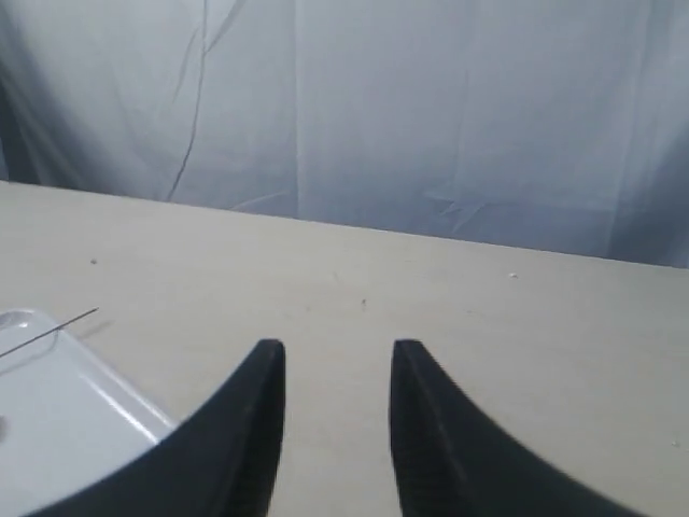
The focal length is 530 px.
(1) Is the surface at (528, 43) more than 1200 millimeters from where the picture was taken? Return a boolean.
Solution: False
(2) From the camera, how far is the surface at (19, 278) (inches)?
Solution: The camera is 21.7 inches from the surface at (19, 278).
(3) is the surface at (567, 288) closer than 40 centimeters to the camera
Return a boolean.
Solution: False
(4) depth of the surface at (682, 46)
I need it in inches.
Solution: It's about 23.2 inches away.
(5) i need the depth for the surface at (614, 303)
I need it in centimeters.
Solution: The surface at (614, 303) sits about 57.2 centimeters away.
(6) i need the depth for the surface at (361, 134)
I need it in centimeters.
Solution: I'd estimate 73.7 centimeters.
